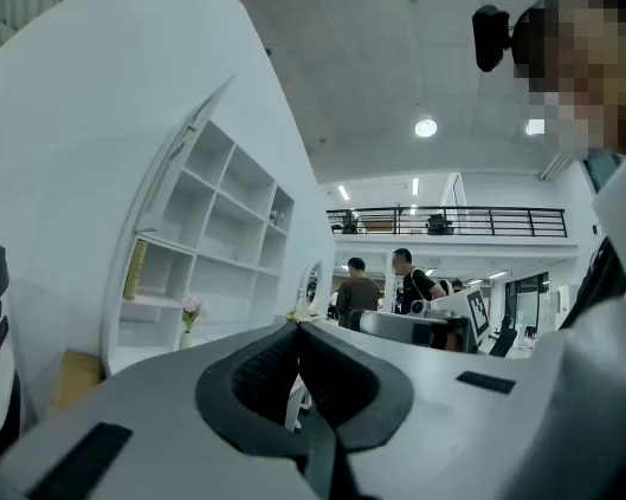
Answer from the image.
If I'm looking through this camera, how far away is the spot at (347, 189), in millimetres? Looks like 6821 mm.
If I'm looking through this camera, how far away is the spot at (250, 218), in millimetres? Looks like 1143 mm.
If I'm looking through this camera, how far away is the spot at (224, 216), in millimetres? Looks like 1135 mm.
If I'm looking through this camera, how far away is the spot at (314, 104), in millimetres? Looks like 4078 mm.
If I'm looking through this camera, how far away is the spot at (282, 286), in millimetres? Looks like 1827 mm.
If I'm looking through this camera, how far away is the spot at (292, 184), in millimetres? Looks like 1918 mm.
